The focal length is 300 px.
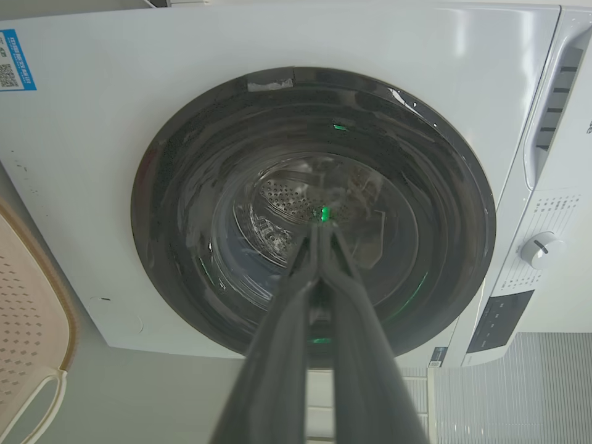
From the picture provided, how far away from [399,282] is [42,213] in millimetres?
575

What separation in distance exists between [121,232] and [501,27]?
56.7 cm

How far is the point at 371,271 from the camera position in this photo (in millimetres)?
488

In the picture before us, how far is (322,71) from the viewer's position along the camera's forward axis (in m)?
0.304

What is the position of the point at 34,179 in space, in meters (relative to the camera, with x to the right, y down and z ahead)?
(-0.388, -0.064, 0.472)

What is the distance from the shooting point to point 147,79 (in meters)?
0.356

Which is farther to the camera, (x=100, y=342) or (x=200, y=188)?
(x=100, y=342)

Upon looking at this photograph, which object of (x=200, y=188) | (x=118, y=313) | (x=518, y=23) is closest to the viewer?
(x=518, y=23)

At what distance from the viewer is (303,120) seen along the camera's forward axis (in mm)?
327

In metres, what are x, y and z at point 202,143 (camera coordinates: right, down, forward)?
(-0.105, -0.089, 0.352)

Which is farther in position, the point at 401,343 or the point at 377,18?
the point at 401,343

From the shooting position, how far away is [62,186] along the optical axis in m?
0.468

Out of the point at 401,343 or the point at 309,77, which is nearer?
the point at 309,77

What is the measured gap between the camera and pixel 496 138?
0.343 metres

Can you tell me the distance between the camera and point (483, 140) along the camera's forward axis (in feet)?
1.130

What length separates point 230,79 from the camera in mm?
337

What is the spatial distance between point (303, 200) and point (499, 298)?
38.7 centimetres

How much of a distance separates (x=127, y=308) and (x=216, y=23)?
0.516m

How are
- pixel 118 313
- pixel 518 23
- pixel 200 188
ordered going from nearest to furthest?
pixel 518 23
pixel 200 188
pixel 118 313

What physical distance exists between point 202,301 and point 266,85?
34.5 centimetres

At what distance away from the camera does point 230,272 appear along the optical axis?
49.1 cm

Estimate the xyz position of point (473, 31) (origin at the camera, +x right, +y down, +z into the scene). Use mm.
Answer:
(176, -191, 275)

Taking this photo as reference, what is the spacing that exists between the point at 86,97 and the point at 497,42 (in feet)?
1.567
